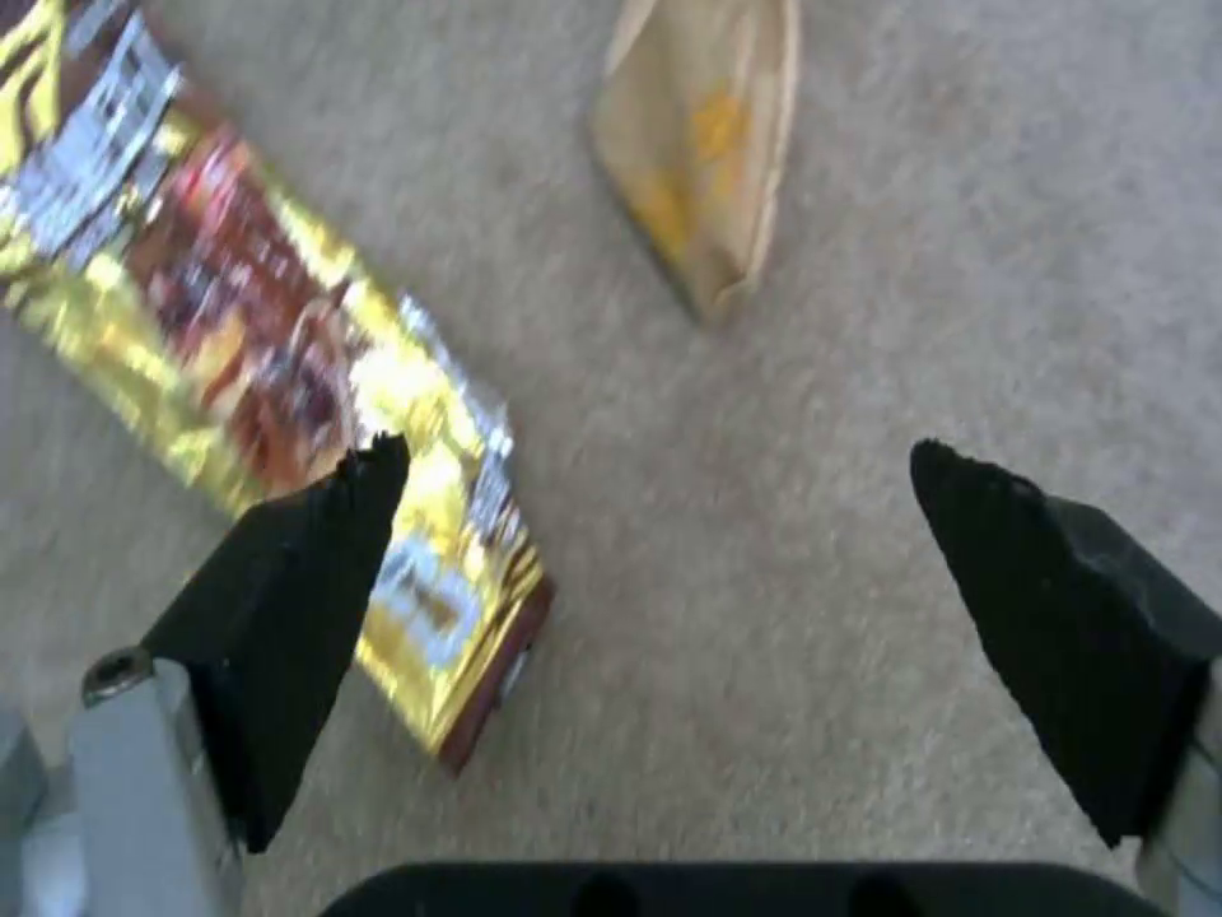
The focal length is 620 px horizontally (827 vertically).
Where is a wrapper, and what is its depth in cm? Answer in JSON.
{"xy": [243, 305], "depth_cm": 18.1}
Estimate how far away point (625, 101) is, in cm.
21.2
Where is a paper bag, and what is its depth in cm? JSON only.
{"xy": [702, 140], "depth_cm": 19.1}
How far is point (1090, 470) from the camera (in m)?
0.258
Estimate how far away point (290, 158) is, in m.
0.206
